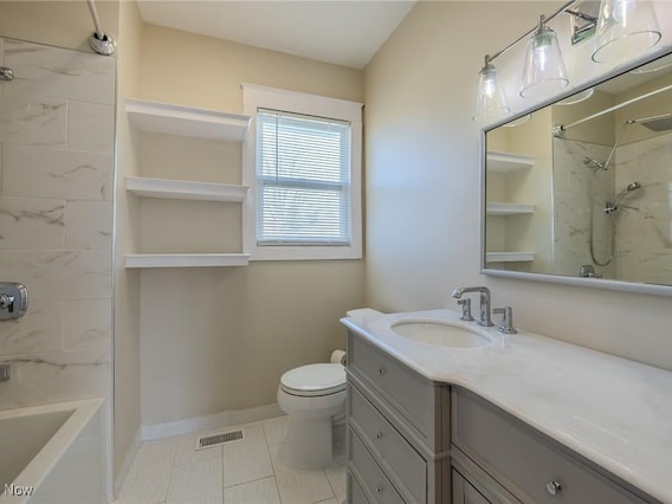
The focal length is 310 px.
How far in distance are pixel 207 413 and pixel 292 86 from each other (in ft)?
7.76

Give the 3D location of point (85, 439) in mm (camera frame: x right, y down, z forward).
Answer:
(-1047, 787, 1338)

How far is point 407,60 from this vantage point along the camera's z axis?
1.89 metres

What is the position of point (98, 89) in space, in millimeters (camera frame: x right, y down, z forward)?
(-1140, -785, 1534)

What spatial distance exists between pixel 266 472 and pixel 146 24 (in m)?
2.76

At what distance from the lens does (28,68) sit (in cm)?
146

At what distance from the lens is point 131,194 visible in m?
1.81

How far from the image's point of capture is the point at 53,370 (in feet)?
4.86

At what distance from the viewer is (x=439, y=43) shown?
1619 millimetres

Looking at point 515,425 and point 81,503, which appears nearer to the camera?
point 515,425

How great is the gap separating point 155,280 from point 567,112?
2259 millimetres

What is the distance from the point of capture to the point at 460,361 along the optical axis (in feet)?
2.83

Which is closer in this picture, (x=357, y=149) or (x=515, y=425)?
(x=515, y=425)

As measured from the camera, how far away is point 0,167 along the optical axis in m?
1.42

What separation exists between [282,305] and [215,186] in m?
0.92

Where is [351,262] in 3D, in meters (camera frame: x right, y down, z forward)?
(0.13, 0.08, 2.43)

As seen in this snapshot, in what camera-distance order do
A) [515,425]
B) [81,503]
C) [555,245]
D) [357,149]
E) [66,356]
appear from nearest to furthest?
1. [515,425]
2. [555,245]
3. [81,503]
4. [66,356]
5. [357,149]

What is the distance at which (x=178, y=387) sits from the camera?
205 cm

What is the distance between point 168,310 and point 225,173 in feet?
3.21

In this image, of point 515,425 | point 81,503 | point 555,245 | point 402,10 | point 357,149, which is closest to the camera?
point 515,425

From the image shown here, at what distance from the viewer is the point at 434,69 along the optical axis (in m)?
1.66

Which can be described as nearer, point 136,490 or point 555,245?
point 555,245

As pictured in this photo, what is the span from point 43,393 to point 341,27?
2575mm
